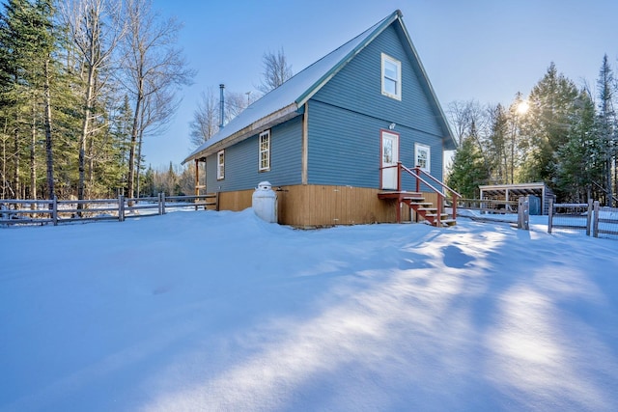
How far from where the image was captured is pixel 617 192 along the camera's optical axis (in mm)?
21703

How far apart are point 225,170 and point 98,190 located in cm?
1846

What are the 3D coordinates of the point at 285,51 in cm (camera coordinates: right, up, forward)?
(-198, 1293, 2359)

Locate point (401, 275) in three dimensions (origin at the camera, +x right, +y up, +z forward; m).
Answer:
(1.33, -1.00, 4.06)

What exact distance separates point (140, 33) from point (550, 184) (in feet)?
108

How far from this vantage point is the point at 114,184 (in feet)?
82.3

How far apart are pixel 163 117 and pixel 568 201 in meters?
33.8

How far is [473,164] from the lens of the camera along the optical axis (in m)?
26.6

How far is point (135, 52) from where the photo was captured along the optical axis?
1725 cm

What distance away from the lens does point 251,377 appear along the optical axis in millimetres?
1879

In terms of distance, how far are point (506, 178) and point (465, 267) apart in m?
29.4

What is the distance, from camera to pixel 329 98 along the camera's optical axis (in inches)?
350

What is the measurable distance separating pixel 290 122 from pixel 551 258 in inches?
291

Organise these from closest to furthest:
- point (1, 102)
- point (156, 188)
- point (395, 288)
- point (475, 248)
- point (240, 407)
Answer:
point (240, 407), point (395, 288), point (475, 248), point (1, 102), point (156, 188)

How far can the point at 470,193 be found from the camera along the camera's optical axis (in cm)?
2684

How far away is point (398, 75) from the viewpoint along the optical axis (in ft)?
35.7

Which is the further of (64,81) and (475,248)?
(64,81)

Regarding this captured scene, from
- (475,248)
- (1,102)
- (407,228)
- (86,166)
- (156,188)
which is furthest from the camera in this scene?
(156,188)

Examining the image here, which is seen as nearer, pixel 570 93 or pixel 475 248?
pixel 475 248

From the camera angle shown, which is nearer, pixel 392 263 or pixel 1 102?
pixel 392 263

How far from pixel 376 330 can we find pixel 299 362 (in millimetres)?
818

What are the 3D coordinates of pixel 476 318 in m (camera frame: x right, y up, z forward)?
(1.66, -1.12, 2.79)

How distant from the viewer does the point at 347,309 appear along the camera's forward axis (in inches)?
117
